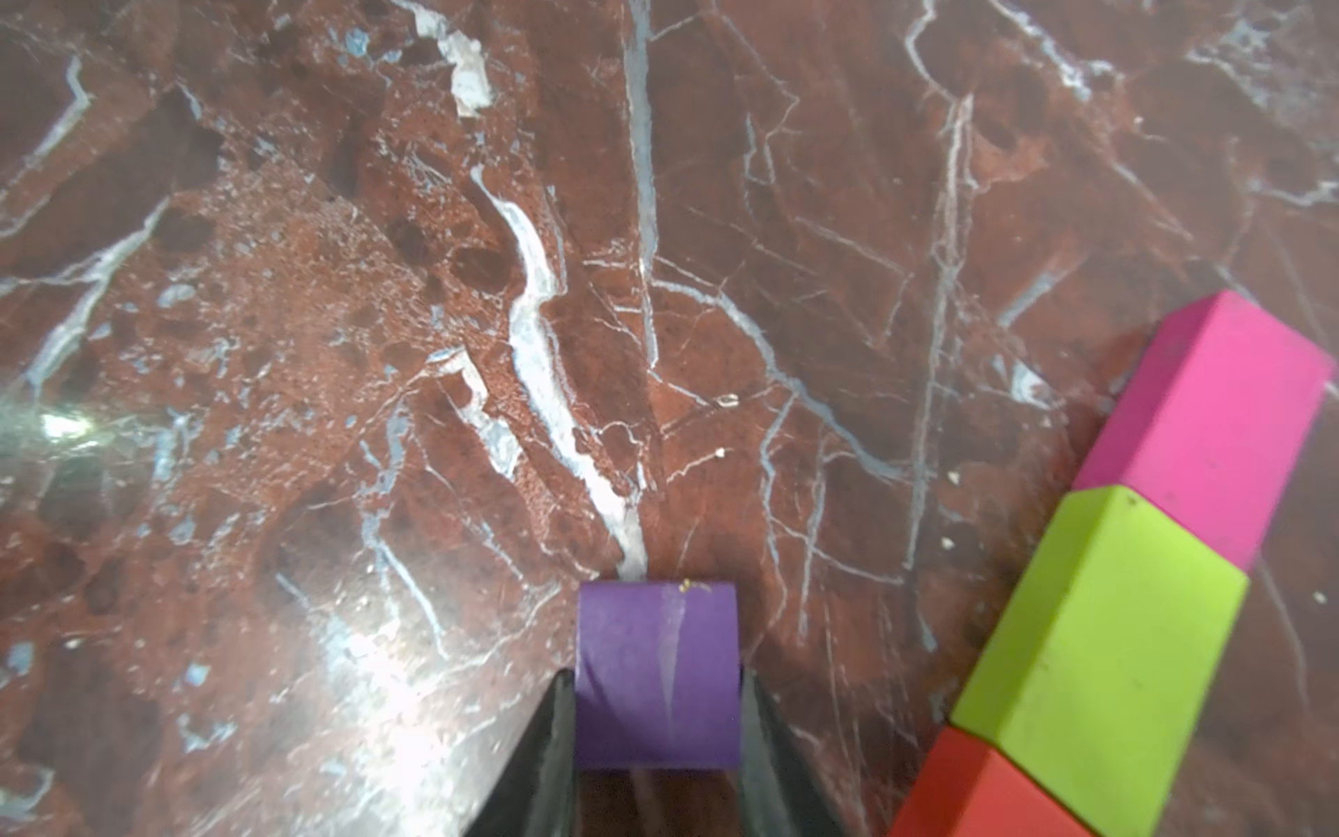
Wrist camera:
Q1. What's the grasp width for the purple block at pixel (657, 635), in centimeters? Number only.
A1. 3.0

Q2. Please give distance of the red block at pixel (973, 797) from the purple block at pixel (657, 635). Measure in centimeters. Number only.
A2. 6.3

